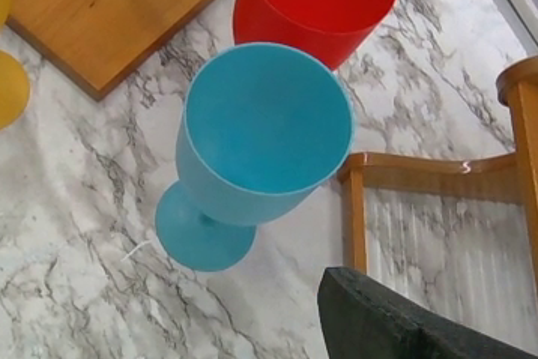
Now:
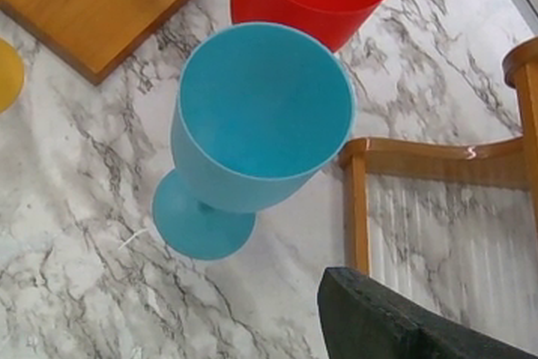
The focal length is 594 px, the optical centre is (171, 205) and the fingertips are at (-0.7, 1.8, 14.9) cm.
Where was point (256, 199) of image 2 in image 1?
[257, 212]
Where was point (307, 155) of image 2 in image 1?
[308, 171]
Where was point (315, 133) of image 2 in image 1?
[316, 149]
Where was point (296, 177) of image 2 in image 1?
[298, 193]
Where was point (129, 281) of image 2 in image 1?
[133, 292]
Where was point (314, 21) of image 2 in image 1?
[315, 41]
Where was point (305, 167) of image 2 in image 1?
[307, 182]
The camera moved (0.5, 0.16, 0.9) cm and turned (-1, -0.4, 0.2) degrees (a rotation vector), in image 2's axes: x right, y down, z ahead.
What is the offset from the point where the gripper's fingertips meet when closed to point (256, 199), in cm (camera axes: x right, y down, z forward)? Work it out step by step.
Match in image 1: (257, 212)
Lens distortion: small
Without the rotation = (257, 212) rotated by (1, 0.4, -0.2) degrees = (261, 201)
Parallax in x = 261 - 256 = 5 px, too small to triangulate
Estimated depth: about 28.9 cm
Right of the camera = (x - centre x) * depth / focal length = (256 - 171) * 28.9 / 594 = 4.1 cm
Down from the camera = (y - centre y) * depth / focal length = (199 - 205) * 28.9 / 594 = -0.3 cm
Offset = (right, down, depth) - fingertips = (4.1, -0.3, 28.9) - (-0.7, 1.8, 14.9) = (4.8, -2.1, 14.0) cm
Would closing now pinch that exact spot? no
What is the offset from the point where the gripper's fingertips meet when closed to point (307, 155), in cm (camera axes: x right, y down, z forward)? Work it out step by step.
Match in image 1: (308, 171)
Lens distortion: small
Without the rotation = (308, 171) rotated by (1, 0.4, -0.2) degrees = (312, 160)
Parallax in x = 312 - 307 = 5 px, too small to triangulate
Estimated depth: about 30.4 cm
Right of the camera = (x - centre x) * depth / focal length = (307 - 171) * 30.4 / 594 = 7.0 cm
Down from the camera = (y - centre y) * depth / focal length = (155 - 205) * 30.4 / 594 = -2.6 cm
Offset = (right, down, depth) - fingertips = (7.0, -2.6, 30.4) - (-0.7, 1.8, 14.9) = (7.7, -4.4, 15.5) cm
Would closing now pinch that exact spot? no
